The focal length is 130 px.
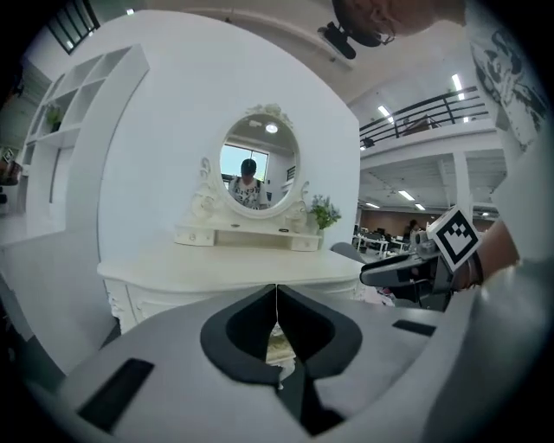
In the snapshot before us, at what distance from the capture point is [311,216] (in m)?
0.819

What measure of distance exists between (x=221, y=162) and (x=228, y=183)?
0.117 meters

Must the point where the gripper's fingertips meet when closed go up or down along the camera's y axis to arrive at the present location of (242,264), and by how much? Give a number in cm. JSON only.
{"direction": "down", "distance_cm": 8.5}

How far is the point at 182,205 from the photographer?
556 millimetres

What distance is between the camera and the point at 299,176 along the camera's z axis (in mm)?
761

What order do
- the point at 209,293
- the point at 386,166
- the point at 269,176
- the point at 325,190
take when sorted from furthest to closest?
1. the point at 386,166
2. the point at 325,190
3. the point at 269,176
4. the point at 209,293

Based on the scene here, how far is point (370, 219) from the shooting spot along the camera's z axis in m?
6.412

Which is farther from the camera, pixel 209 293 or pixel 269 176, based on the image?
pixel 269 176

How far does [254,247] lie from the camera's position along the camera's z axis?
2.103 ft

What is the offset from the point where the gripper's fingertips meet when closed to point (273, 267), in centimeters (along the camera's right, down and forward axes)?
(-1.7, 9.9, 31.0)

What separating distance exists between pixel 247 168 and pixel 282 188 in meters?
0.236

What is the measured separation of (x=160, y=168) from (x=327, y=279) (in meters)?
0.872

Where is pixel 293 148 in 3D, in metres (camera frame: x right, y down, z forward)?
(0.103, -0.467, 0.758)

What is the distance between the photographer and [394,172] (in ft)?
9.121

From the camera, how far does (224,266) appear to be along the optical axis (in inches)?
14.47

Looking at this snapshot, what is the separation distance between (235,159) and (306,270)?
0.631 meters

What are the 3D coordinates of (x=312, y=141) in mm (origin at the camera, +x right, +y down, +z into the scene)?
(240, -549, 789)

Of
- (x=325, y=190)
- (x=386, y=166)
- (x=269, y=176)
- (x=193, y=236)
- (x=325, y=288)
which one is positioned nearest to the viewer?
(x=325, y=288)

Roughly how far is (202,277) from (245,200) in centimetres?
47.1

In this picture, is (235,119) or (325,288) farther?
(235,119)

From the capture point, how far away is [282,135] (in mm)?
725

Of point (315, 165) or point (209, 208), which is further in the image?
point (315, 165)

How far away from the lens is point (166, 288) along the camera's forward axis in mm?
210

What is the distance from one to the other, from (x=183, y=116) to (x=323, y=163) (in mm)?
911

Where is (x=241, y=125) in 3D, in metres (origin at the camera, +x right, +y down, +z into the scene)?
(-0.194, -0.540, 0.622)

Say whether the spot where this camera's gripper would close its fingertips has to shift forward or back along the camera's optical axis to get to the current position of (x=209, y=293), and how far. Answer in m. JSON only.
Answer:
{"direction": "forward", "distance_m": 0.139}

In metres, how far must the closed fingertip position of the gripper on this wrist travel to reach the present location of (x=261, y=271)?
0.289
